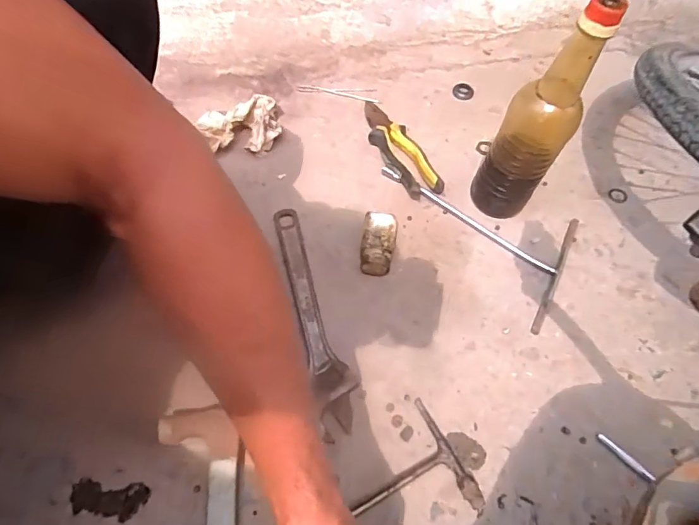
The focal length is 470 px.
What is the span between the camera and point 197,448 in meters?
0.481

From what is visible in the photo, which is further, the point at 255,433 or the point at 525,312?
the point at 525,312

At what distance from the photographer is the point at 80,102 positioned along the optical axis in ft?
0.664

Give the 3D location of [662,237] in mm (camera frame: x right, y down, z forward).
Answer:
(419, -33, 626)

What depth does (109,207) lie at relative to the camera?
248 millimetres

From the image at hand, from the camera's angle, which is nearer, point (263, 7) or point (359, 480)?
point (359, 480)

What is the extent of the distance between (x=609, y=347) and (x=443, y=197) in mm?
275

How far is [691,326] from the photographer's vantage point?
560mm

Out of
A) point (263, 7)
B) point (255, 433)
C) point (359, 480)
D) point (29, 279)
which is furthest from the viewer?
point (263, 7)

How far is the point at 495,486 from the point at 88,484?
1.340 feet

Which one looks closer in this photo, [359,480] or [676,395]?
[359,480]

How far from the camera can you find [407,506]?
466 millimetres

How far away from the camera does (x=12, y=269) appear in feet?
1.862

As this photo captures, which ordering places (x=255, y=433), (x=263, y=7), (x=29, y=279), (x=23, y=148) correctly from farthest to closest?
(x=263, y=7) → (x=29, y=279) → (x=255, y=433) → (x=23, y=148)

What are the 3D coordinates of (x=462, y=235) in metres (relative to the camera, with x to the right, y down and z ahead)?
(0.150, -0.036, 0.619)

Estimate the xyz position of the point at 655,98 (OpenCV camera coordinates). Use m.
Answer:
(0.320, -0.172, 0.489)

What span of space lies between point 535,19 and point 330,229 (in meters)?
0.553

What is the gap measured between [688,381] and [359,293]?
389 mm

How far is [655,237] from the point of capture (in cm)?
62.5

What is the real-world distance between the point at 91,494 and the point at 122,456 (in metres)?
0.041

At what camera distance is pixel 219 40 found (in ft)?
2.499

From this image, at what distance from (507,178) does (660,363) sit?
0.910 ft

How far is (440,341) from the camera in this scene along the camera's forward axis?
0.548m
